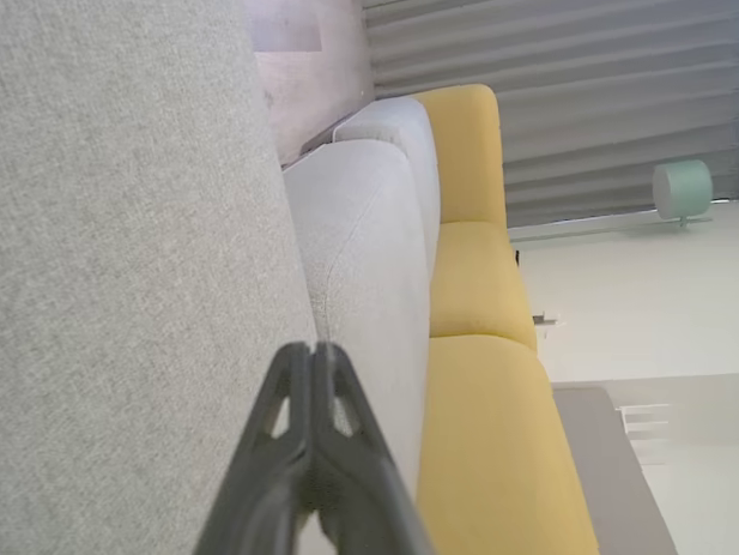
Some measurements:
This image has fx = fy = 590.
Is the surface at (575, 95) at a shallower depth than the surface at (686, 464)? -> no
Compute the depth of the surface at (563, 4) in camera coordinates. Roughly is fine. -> 11 feet
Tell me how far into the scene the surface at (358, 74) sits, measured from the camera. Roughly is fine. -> 10 feet
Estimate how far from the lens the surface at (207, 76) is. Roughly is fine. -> 1 foot
